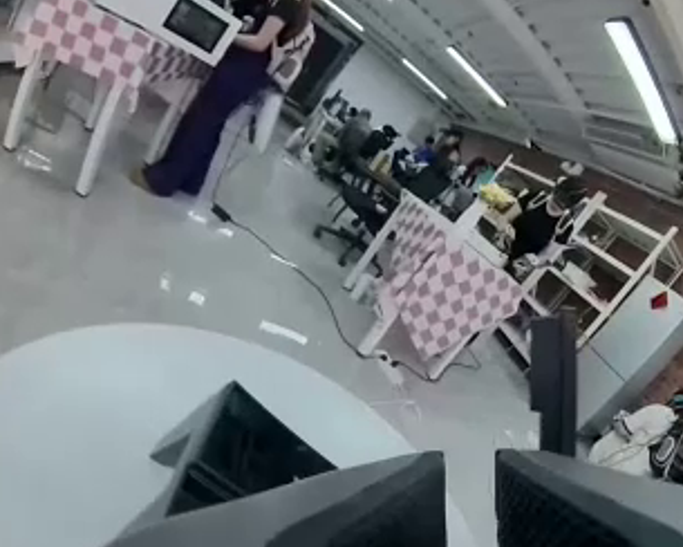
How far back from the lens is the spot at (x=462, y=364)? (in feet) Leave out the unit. 7.7
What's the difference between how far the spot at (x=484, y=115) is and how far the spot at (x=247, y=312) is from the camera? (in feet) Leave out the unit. 9.3
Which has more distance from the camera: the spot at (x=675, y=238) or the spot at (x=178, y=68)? spot at (x=675, y=238)
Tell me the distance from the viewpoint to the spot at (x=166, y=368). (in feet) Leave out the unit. 1.1
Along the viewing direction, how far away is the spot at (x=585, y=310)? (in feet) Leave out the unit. 9.3
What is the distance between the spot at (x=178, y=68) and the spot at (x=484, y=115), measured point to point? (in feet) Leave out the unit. 13.9
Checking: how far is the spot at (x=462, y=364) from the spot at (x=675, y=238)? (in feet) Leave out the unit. 8.7
